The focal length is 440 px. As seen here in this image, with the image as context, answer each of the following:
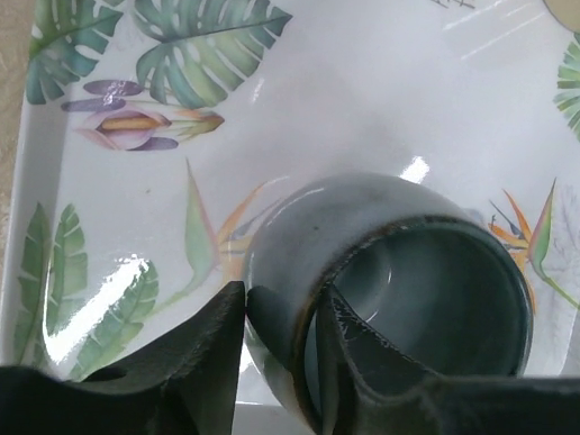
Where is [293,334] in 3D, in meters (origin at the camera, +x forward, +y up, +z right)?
(0.121, -0.032, 0.001)

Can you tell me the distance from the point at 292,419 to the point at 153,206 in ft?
0.401

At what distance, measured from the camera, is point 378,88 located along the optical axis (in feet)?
0.676

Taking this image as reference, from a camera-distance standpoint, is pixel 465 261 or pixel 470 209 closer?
pixel 465 261

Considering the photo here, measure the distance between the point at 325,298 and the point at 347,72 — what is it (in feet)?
0.399

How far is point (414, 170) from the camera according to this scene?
0.215 metres

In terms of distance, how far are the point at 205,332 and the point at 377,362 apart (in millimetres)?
39

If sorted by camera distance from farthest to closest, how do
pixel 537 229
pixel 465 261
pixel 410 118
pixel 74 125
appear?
1. pixel 537 229
2. pixel 410 118
3. pixel 74 125
4. pixel 465 261

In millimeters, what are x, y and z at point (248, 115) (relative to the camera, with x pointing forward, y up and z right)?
(195, 45, -18)

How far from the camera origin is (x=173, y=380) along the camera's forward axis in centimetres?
6.8

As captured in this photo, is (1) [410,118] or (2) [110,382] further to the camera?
(1) [410,118]

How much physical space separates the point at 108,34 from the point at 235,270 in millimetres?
113

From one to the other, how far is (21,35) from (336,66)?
13.1 cm

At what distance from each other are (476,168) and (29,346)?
22.3 cm

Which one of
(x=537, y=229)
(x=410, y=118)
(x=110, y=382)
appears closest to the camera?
(x=110, y=382)

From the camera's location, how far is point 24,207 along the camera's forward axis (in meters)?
0.169

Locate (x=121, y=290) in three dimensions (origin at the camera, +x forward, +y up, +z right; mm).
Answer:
(193, -32, -73)

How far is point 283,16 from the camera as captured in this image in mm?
193

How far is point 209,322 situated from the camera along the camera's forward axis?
0.340 feet

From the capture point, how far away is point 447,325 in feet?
0.527

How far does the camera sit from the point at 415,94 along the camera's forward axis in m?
0.211

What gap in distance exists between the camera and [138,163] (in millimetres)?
188

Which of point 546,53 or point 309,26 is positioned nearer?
point 309,26
